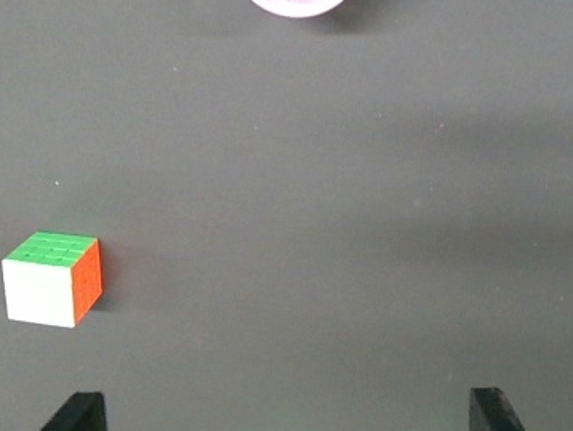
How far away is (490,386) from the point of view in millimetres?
589

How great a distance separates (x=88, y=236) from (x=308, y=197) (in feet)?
0.693

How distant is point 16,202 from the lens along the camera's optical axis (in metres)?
0.588

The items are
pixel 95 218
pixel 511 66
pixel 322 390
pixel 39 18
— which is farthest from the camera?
pixel 322 390

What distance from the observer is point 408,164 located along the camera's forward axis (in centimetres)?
51.6

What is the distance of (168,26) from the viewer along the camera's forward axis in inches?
19.73

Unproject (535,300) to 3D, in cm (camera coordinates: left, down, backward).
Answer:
(-22.5, 7.7, -54.8)

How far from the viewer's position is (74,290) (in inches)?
22.17

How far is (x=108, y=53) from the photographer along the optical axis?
0.518m

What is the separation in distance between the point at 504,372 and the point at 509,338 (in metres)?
0.038

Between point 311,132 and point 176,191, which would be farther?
point 176,191

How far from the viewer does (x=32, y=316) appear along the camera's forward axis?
574 millimetres

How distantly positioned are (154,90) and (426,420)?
408mm

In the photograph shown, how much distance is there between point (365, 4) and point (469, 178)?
16.7 centimetres

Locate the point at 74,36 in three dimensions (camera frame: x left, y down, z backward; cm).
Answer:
(17.4, -14.8, -51.6)

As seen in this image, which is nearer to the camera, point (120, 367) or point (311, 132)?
point (311, 132)

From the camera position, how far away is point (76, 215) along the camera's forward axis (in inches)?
23.01
